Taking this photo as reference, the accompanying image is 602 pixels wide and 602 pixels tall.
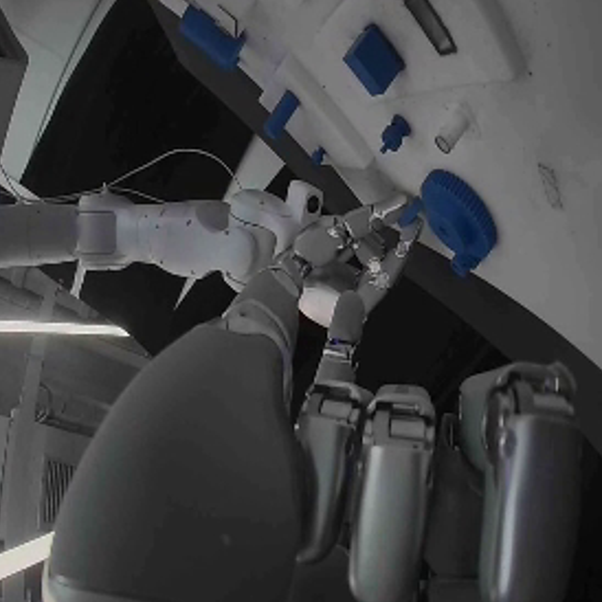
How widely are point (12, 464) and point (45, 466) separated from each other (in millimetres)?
302

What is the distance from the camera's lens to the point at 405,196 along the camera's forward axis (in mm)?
265

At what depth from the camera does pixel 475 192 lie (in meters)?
0.171

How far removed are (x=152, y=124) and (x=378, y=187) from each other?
1.446 meters

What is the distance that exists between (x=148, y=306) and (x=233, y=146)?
875mm

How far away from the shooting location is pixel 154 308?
1.597 metres

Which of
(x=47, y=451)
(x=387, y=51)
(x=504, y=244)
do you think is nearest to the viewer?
(x=387, y=51)

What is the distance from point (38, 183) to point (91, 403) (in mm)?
1819

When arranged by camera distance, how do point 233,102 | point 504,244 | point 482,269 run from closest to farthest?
point 504,244 → point 482,269 → point 233,102

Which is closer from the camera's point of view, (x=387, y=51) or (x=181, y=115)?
(x=387, y=51)

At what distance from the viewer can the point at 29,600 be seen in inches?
37.66

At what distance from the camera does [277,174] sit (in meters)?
1.481

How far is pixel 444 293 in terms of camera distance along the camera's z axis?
1.344 ft

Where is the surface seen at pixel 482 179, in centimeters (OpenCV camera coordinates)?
(10.6, -5.9, 15.5)

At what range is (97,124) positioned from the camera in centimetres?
133.0

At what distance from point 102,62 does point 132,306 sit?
115.7 cm

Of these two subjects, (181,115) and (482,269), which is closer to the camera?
(482,269)

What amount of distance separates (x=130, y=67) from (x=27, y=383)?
2.158 metres

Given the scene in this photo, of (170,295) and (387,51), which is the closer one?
(387,51)

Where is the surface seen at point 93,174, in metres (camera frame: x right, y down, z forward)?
(-1.152, -0.630, 1.392)

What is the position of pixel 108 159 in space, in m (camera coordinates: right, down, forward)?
(-1.025, -0.671, 1.366)

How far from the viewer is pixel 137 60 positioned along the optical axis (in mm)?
1266

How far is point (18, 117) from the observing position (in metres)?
1.145
